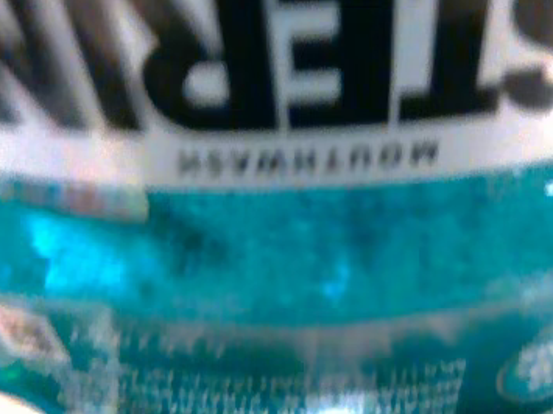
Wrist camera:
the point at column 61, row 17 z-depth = 0.063 m
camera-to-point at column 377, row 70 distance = 0.065 m
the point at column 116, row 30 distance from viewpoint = 0.064 m
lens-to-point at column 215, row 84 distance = 0.067 m
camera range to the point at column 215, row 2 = 0.062 m
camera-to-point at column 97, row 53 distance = 0.066 m
